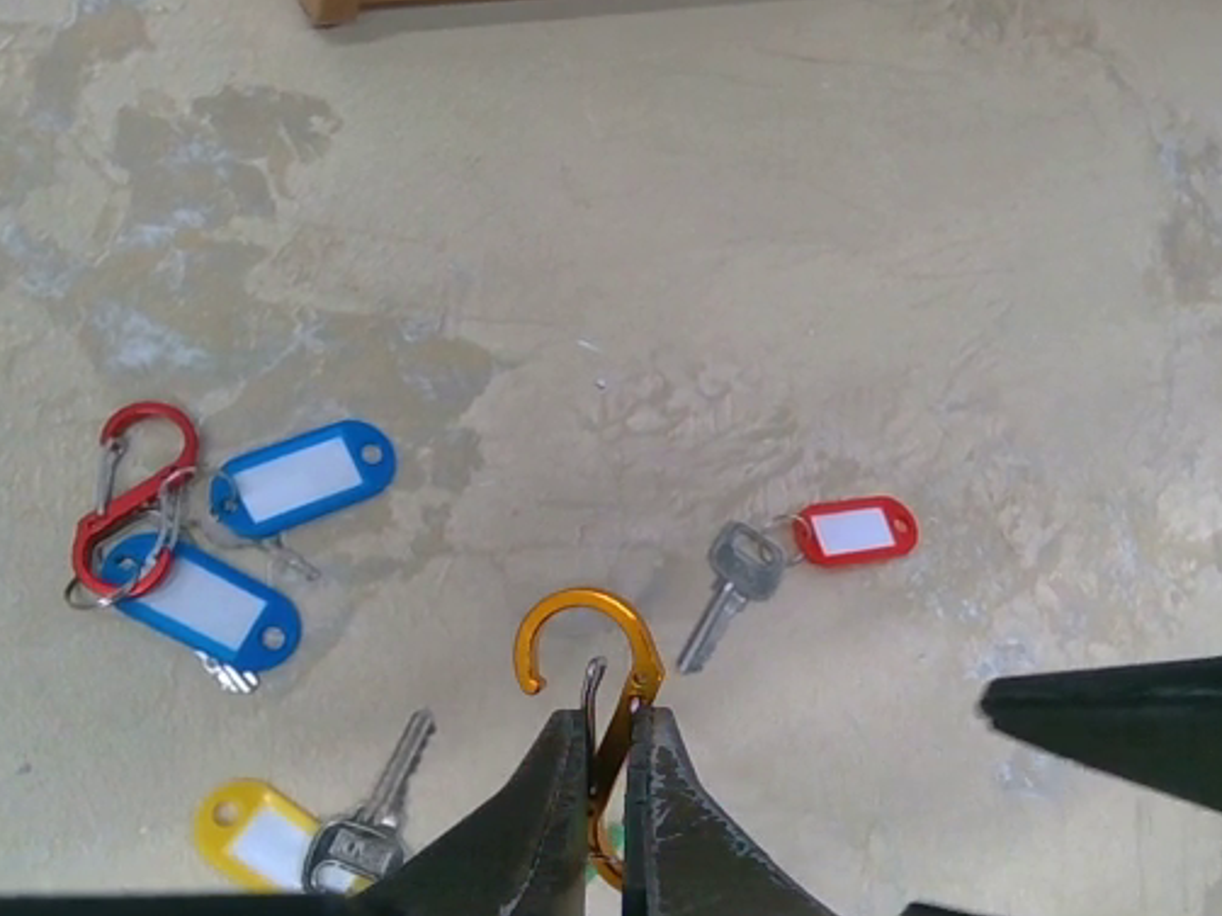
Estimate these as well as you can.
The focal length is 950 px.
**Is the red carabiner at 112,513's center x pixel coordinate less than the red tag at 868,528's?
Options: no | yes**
yes

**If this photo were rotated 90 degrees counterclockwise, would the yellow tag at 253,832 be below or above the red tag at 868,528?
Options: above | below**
below

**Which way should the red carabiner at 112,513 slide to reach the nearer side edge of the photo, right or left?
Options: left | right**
left

